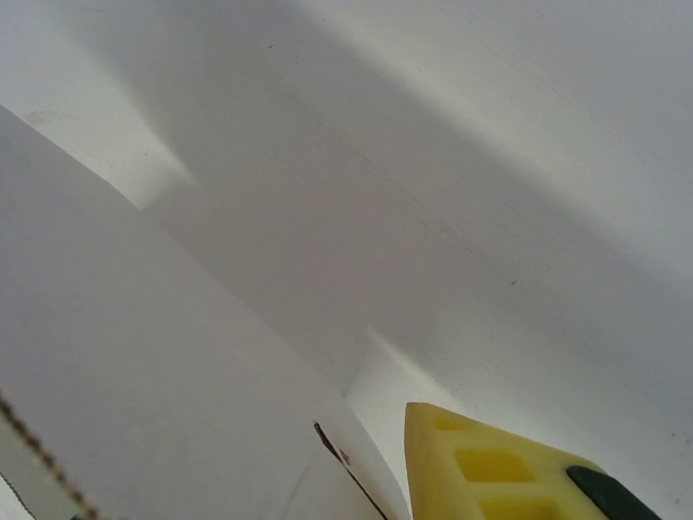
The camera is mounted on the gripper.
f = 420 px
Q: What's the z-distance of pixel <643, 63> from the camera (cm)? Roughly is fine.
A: ~23 centimetres
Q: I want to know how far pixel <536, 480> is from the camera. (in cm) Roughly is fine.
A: ~6 centimetres
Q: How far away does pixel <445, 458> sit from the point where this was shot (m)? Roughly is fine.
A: ~0.07 metres
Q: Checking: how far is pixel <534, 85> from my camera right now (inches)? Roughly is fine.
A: ~9 inches
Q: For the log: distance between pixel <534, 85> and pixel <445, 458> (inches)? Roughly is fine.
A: ~9 inches
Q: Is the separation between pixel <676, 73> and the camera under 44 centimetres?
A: yes
